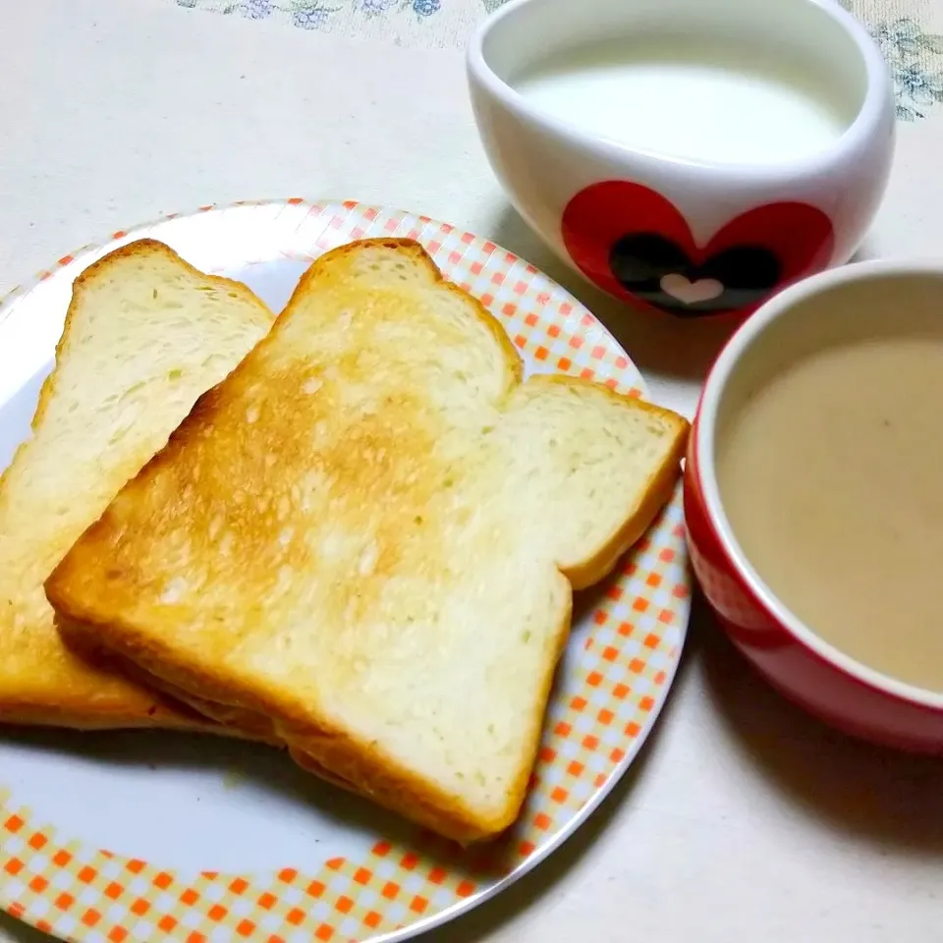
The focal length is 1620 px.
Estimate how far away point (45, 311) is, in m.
0.43
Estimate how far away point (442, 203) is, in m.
0.48
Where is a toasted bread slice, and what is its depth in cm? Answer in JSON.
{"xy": [375, 539], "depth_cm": 38.6}
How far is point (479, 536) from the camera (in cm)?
39.0
